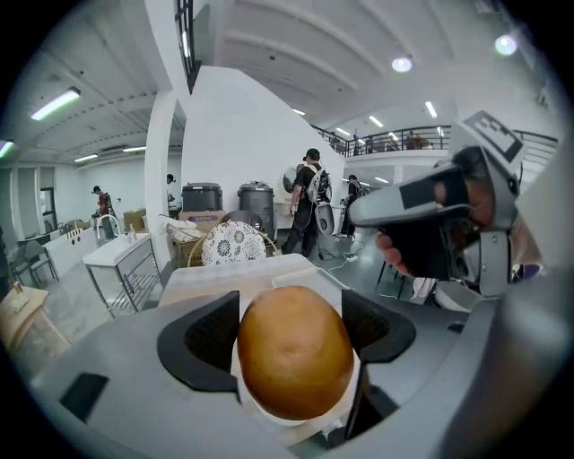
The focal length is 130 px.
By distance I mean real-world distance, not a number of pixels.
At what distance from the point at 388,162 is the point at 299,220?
14.005ft

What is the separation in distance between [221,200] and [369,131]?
8601 millimetres

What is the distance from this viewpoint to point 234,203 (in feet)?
8.172

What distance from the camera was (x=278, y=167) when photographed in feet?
8.872

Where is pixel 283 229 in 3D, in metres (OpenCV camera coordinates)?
(-0.119, 0.038, 3.246)

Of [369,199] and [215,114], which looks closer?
[369,199]

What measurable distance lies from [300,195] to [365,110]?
6213mm

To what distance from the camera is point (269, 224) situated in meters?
2.172

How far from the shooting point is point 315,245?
6.504 feet

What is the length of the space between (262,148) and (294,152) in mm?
734

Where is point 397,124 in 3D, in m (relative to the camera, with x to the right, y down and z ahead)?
(5.480, -5.215, 4.684)

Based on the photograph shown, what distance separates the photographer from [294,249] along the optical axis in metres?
2.166

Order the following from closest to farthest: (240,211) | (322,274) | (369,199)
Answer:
(369,199)
(322,274)
(240,211)

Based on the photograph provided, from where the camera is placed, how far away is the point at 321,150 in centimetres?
304.8

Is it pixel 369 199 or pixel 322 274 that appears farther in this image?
pixel 322 274

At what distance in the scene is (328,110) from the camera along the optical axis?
527.1cm

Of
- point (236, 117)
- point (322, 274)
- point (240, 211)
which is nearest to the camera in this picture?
point (322, 274)

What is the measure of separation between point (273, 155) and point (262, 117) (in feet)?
2.712

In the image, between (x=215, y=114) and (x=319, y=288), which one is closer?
(x=319, y=288)

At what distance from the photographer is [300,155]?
284.5 cm

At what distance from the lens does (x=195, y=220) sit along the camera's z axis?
149.4 centimetres

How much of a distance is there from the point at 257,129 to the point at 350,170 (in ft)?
15.702

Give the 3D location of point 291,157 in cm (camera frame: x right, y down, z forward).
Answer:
(4.8, -154.0, 276.9)
